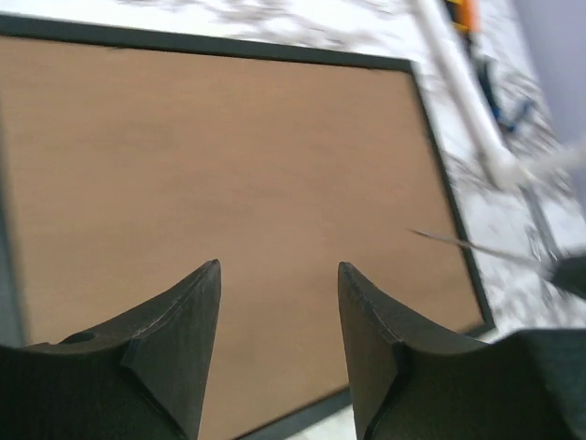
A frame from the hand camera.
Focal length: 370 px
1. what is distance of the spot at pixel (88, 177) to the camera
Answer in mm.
I'd estimate 256 mm.
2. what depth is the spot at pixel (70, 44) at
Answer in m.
The depth is 0.274 m.
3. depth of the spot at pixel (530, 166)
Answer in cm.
44.7 cm.
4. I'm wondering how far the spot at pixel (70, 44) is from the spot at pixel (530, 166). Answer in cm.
About 49.7 cm.
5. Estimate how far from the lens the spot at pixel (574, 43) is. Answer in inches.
23.7 in.
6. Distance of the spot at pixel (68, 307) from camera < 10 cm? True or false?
False
